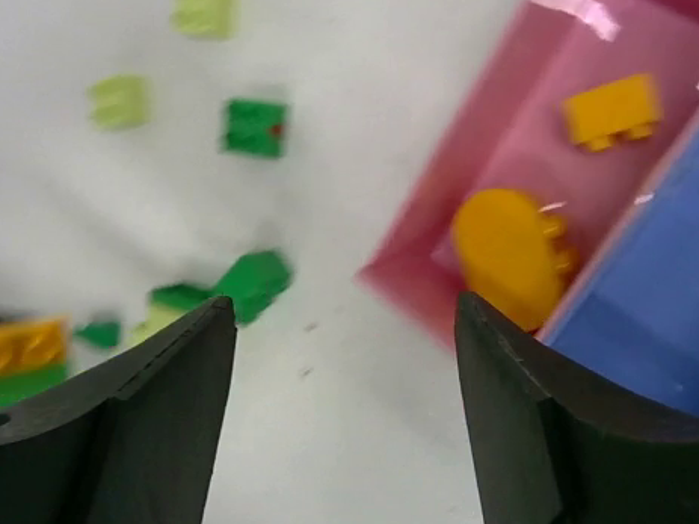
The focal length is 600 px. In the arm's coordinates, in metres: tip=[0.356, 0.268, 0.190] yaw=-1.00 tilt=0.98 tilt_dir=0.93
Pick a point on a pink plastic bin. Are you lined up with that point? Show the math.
Pink plastic bin: pixel (476, 104)
Going straight down, the gripper lands at: (488, 277)
Offset right in the image ≈ 0.006 m, ignoring height (the point only appears left of the landing spot because of the viewpoint)
Offset up in the image ≈ 0.069 m
Image right, in the arm's axes = (cos(yaw), sin(yaw)) = (cos(-1.00), sin(-1.00)) = (0.540, -0.841)
Image up, in the arm's axes = (-sin(yaw), cos(yaw)) = (0.841, 0.540)
Move = offset right × image right + offset up × image up = 0.006 × (0.540, -0.841) + 0.069 × (0.841, 0.540) = (0.061, 0.032) m
Target = tip + move = (0.356, 0.268) + (0.061, 0.032) = (0.417, 0.300) m
Distance to move = √(0.061² + 0.032²) = 0.069 m
Lined up (within 0.02 m)? 0.069 ≥ 0.02, so no
